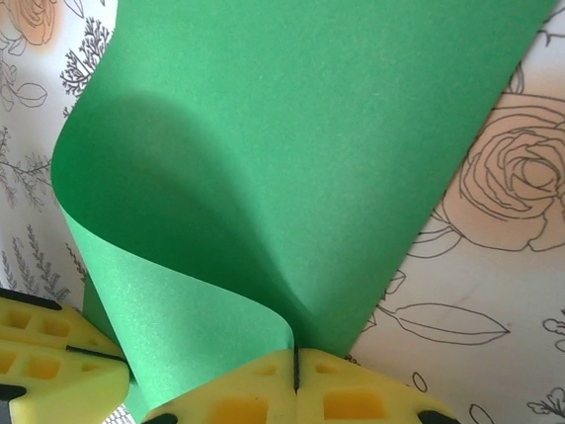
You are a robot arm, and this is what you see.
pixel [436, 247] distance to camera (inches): 2.8
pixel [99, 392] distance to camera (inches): 5.1
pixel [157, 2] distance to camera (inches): 3.6
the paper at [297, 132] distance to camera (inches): 3.1
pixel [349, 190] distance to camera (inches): 3.0
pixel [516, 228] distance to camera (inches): 2.5
